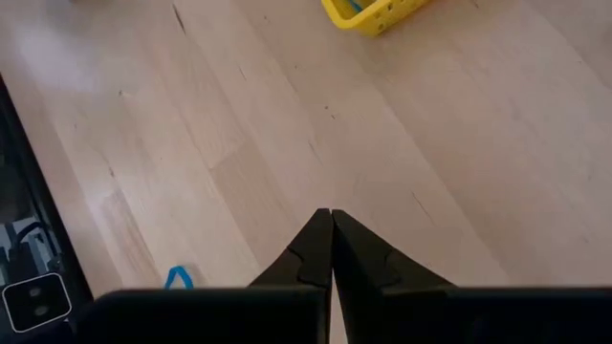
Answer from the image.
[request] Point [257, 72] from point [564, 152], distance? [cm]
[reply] 19.9 centimetres
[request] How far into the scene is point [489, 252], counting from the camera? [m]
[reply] 0.180 metres
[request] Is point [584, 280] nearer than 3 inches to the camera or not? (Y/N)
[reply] N
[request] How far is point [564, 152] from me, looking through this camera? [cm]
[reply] 16.7 centimetres
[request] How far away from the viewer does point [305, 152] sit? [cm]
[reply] 22.1 centimetres
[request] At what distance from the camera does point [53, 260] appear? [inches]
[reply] 12.2 inches
